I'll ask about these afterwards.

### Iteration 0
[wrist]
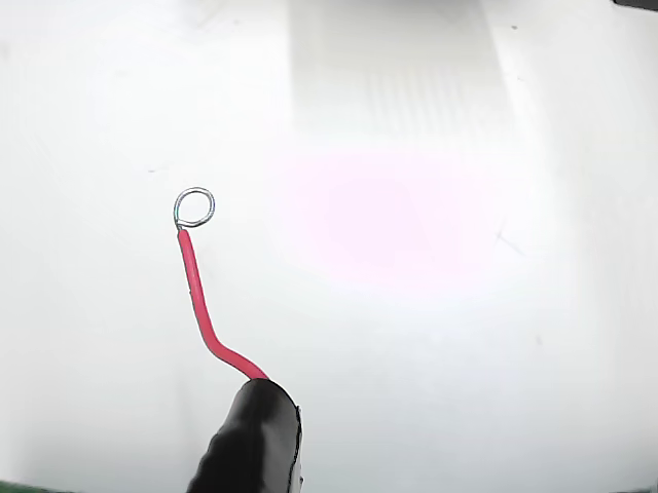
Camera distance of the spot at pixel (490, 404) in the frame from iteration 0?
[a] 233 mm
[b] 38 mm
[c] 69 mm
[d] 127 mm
[a]
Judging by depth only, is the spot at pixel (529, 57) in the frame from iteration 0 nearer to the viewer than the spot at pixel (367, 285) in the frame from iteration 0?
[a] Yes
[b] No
[b]

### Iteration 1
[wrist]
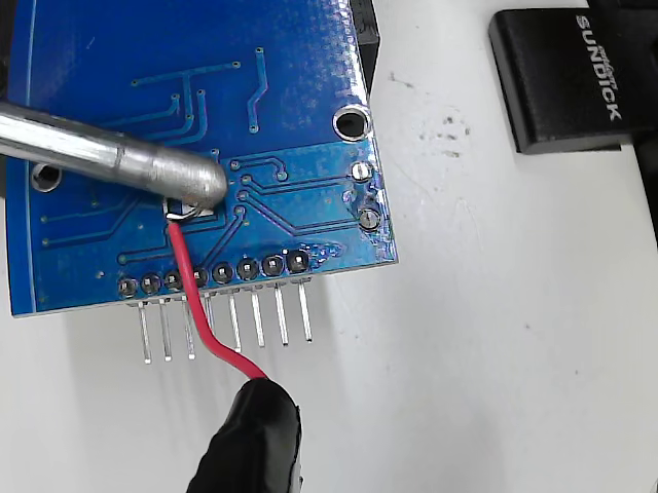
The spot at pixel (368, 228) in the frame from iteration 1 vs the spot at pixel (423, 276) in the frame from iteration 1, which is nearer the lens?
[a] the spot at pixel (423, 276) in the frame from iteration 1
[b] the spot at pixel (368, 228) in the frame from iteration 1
[b]
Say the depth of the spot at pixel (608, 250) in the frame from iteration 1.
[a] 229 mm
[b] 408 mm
[a]
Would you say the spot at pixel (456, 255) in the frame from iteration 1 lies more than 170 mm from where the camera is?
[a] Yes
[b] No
[a]
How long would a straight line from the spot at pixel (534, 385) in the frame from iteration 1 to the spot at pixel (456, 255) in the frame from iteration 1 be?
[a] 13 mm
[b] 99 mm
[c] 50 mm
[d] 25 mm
[c]
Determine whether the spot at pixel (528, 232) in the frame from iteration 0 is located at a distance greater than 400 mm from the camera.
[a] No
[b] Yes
[a]
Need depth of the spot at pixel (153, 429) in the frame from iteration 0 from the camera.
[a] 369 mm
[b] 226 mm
[b]
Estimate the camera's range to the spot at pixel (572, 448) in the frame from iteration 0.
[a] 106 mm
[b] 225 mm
[b]
